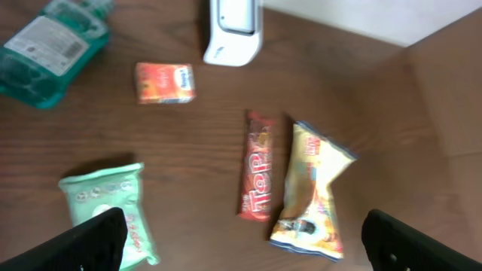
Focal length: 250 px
From the camera's view, which side of the gripper is the green wipes pack on, left or right? -> left
From the camera's perspective, if the gripper moves sideways to knock the green wipes pack aside, is the gripper side farthest from the green wipes pack its right or left? -> right
Suppose the image is mirrored top-to-bottom; is the green wipes pack then positioned lower in it than the teal plastic Listerine mouthwash bottle at (49, 51)? -> no
